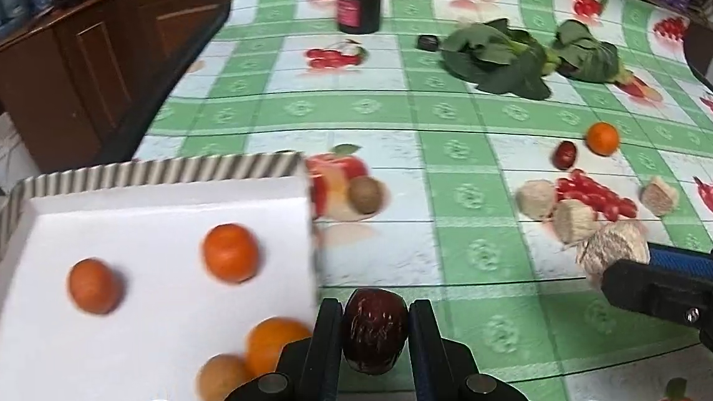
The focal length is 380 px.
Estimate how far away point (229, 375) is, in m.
0.148
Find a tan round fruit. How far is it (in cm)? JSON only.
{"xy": [221, 376], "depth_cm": 14.7}
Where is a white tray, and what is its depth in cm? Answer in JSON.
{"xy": [141, 212], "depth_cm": 22.5}
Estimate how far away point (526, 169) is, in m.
0.275
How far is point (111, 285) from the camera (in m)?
0.173
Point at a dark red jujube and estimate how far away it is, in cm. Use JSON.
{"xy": [374, 327], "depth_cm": 11.2}
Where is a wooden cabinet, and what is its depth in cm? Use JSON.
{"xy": [85, 50], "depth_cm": 93.2}
